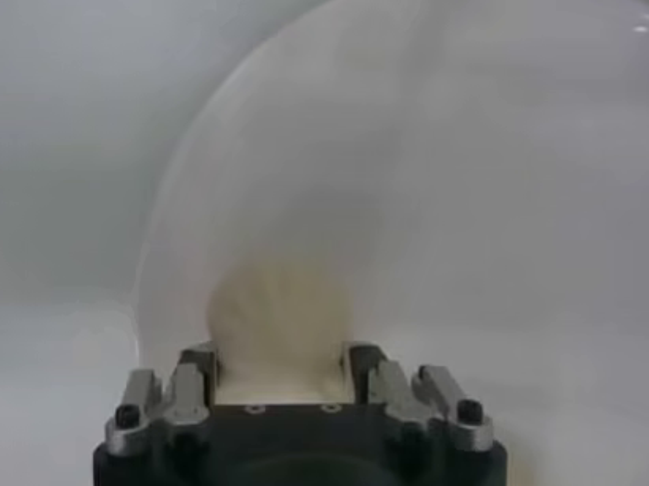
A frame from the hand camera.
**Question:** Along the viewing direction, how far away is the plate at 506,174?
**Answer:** approx. 0.263 m

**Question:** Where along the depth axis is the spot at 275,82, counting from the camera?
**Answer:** approx. 0.232 m

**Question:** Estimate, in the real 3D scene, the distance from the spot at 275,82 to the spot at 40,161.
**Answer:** approx. 0.119 m

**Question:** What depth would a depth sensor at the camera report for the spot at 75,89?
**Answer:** approx. 0.235 m

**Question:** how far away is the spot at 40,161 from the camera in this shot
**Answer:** approx. 0.234 m

